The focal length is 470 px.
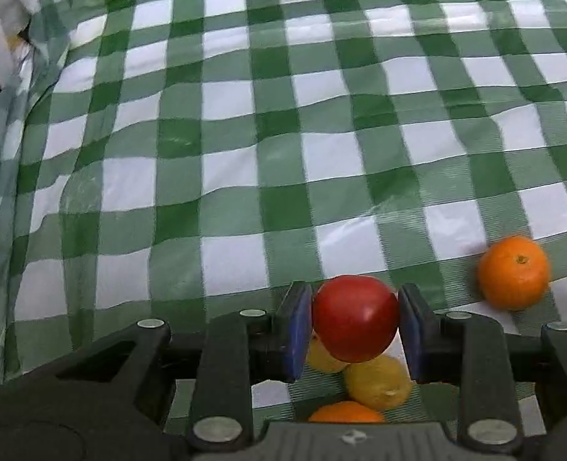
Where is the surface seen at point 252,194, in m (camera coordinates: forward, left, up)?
(0.262, 0.017, 0.020)

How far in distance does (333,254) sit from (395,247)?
3.4 cm

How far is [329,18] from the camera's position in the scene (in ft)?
1.076

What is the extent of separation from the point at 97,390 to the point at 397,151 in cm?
23.4

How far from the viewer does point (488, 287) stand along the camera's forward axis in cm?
22.1

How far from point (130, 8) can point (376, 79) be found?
225 mm

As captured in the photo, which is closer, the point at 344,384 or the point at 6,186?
the point at 344,384

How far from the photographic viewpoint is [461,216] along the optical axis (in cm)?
25.1

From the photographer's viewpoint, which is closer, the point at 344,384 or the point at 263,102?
the point at 344,384

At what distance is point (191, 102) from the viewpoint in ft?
0.972

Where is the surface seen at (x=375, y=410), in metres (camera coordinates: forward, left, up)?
(0.196, -0.039, -0.082)

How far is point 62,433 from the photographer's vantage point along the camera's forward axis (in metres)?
0.060

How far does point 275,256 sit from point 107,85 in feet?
0.616

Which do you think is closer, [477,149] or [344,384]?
[344,384]

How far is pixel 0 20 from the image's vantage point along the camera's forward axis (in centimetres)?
28.2

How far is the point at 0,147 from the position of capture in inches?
10.82

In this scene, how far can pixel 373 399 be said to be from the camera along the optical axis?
19.5 centimetres
